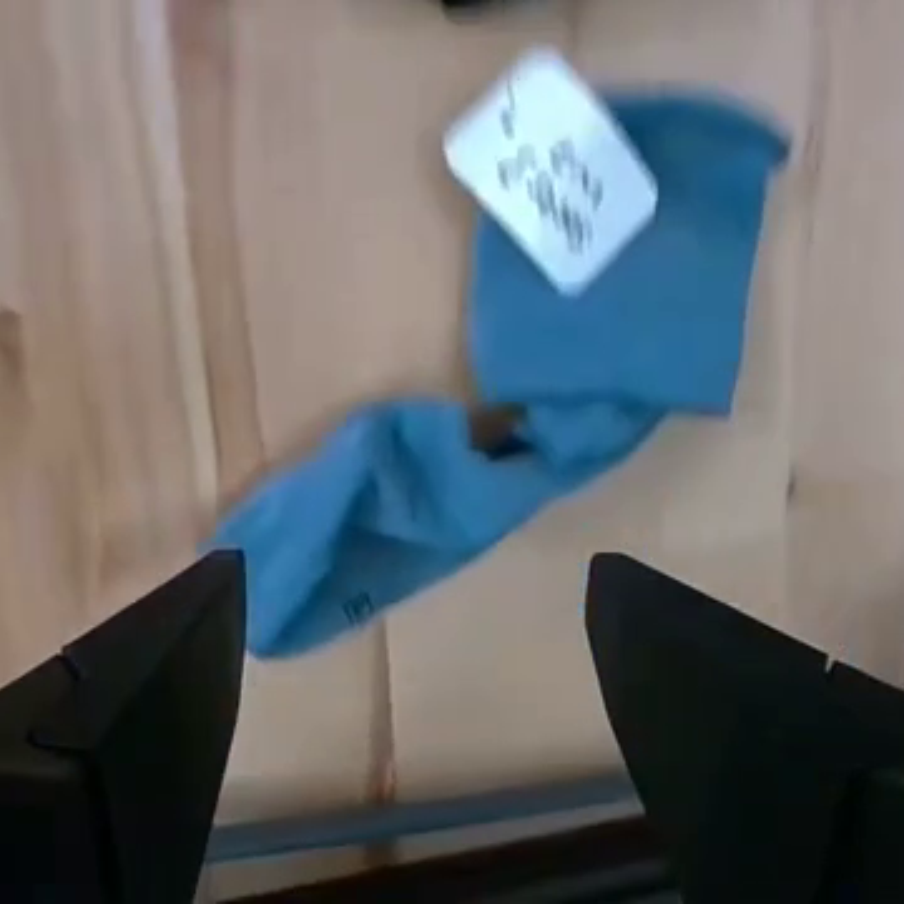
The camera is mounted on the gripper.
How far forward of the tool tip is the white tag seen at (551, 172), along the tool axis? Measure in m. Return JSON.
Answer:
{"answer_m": 0.127}
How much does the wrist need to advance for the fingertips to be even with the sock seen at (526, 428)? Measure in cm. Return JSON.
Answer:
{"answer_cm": 12.3}
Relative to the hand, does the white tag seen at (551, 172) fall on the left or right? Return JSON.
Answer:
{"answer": "right"}
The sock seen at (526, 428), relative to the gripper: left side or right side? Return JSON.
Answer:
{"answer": "right"}
